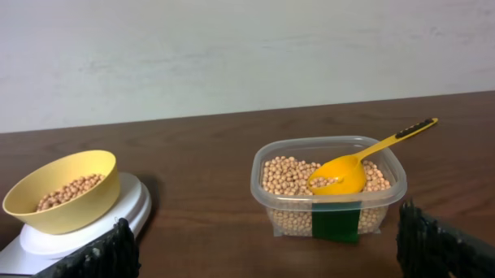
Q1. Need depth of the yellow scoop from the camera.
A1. 0.306 m

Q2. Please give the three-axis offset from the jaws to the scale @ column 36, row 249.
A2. 0.245 m left, 0.154 m down, 0.142 m forward

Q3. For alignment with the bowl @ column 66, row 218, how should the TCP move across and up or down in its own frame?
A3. 0.205 m left, 0.116 m down

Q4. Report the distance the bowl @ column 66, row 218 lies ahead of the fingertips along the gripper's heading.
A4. 0.148 m

